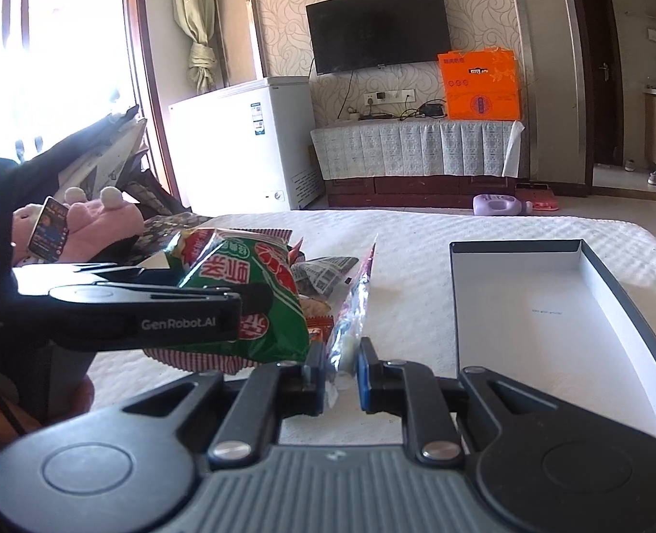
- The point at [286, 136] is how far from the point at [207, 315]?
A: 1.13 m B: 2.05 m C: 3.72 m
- B
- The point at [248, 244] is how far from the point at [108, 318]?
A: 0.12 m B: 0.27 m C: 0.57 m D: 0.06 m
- A
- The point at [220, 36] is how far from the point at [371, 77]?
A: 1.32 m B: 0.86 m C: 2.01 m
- A
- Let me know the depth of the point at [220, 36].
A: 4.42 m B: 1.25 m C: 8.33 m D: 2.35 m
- D
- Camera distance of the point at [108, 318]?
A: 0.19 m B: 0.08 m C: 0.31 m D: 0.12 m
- D
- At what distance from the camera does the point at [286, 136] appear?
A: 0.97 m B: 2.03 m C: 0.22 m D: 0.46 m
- B
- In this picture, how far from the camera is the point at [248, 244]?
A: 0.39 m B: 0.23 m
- B
